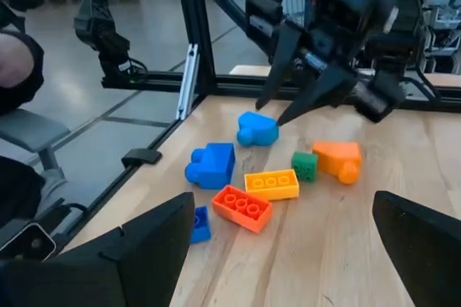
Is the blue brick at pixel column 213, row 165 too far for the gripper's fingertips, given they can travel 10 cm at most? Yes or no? yes
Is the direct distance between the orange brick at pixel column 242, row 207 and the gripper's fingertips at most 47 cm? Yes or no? yes
